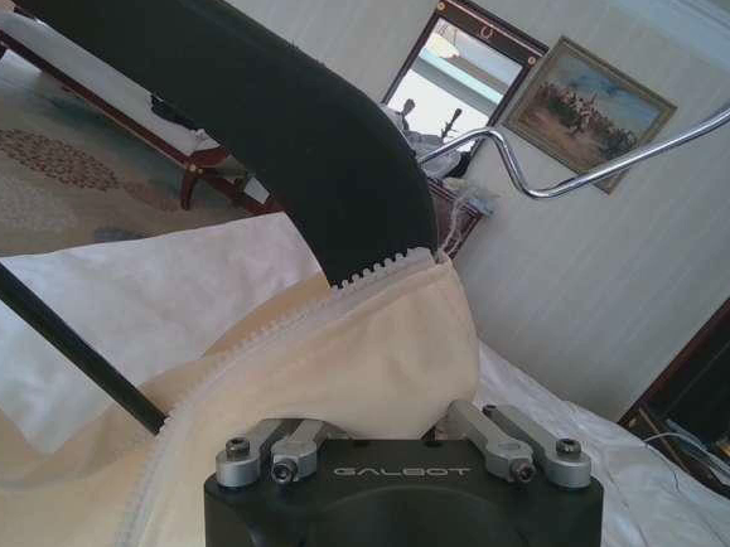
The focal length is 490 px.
Does the clothes @ <380, 342> fall at a range of less than 26 cm from the camera?
yep
How far back from the lens is the surface at <444, 56>?
about 317 cm
So how far is the clothes @ <380, 342> from the surface at <444, 56>?
about 337 cm
Is the surface at <17, 358> set back farther from the camera than the surface at <458, 403>?
yep
how much deeper in the frame is the surface at <365, 64> than the surface at <80, 265>
about 267 cm
What's the depth to the surface at <643, 337>?
about 326 cm
